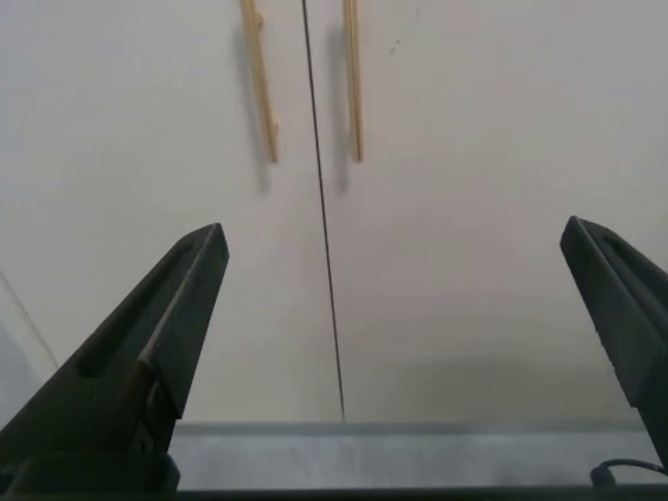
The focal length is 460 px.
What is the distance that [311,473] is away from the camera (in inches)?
30.87

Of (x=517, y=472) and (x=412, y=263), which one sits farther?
(x=517, y=472)

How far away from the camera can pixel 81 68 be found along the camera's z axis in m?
0.408

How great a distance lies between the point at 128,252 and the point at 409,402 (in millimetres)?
457

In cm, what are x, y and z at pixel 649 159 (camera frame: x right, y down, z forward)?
(32.5, -9.4, 44.5)

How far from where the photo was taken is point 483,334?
603mm

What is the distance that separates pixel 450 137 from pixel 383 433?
58.6 cm

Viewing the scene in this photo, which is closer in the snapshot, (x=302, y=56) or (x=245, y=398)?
(x=302, y=56)

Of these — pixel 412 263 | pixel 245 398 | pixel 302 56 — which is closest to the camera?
pixel 302 56

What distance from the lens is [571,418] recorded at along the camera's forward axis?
716mm

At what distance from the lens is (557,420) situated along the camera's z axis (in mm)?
796

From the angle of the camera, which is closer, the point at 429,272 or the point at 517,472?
the point at 429,272

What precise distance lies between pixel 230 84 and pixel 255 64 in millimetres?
39

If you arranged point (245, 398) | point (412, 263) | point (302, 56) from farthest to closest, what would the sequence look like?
point (245, 398), point (412, 263), point (302, 56)

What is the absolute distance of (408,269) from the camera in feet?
1.767

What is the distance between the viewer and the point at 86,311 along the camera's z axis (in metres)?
0.582

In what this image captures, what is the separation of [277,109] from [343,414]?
1.625ft

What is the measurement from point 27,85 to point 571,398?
795mm

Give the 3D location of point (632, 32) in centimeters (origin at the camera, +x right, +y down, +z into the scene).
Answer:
(25.9, -19.0, 37.6)

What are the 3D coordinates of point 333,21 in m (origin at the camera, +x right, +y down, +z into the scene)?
(-0.001, -0.191, 0.380)

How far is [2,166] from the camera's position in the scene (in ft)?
1.524

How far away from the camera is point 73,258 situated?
1.746 feet

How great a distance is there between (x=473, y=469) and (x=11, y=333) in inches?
28.83
